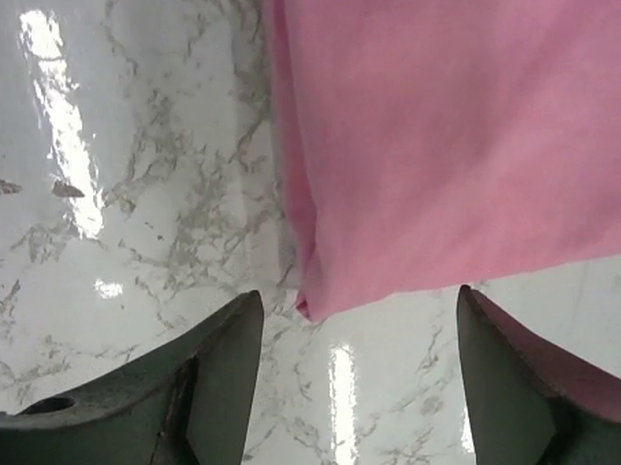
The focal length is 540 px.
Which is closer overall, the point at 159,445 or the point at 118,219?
the point at 159,445

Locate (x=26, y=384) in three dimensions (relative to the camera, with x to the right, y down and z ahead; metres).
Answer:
(-0.106, 0.057, 0.210)

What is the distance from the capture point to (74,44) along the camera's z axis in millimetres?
163

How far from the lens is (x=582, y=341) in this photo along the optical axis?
10.94 inches

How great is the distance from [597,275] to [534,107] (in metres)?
0.113

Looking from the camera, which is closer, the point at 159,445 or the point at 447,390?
the point at 159,445

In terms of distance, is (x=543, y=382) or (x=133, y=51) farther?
(x=133, y=51)

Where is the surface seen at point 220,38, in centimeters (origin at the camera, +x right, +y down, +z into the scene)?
(-2.8, -6.0, 17.1)

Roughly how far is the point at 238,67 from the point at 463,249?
0.107 metres

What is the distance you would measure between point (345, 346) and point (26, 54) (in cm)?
16.1

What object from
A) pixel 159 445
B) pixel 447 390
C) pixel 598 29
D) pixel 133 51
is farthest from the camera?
pixel 447 390

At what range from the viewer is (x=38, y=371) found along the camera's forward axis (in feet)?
0.684

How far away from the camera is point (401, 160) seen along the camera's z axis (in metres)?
0.183

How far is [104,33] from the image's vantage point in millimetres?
163

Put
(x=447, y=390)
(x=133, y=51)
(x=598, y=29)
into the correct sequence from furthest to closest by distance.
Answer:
(x=447, y=390) > (x=598, y=29) > (x=133, y=51)

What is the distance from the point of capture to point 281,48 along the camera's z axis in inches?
6.75

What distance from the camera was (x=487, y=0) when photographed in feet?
0.565

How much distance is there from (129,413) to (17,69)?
0.429ft

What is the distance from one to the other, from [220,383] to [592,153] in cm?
17.6

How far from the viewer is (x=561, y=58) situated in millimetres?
190

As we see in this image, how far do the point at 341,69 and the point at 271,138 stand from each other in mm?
35

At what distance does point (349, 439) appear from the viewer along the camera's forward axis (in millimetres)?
267

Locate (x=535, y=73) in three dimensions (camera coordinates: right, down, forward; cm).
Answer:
(8.3, -5.9, 18.9)
